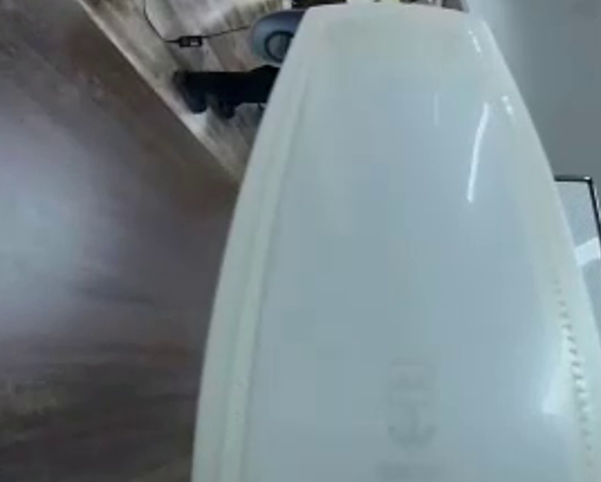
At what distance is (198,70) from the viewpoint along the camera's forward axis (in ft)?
6.953

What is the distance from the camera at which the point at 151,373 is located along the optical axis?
339mm

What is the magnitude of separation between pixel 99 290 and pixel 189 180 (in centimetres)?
26.4

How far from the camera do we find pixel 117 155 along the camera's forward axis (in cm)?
36.7

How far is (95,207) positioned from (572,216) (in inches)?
46.28

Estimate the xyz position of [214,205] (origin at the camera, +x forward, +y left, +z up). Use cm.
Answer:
(60.8, 14.7, 6.3)

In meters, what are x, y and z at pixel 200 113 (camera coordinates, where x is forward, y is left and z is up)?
(2.096, 0.598, 0.760)

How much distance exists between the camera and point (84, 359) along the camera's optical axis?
0.851 ft

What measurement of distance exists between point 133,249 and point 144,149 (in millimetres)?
132

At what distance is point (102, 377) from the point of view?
0.892 feet

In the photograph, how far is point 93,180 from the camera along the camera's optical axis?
32.2cm

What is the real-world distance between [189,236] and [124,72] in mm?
223

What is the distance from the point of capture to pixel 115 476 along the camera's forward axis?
0.241 metres

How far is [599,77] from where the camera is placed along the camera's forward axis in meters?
2.988

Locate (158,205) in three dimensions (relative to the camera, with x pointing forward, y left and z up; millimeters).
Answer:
(437, 176, 48)

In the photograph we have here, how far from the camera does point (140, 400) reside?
0.309 metres
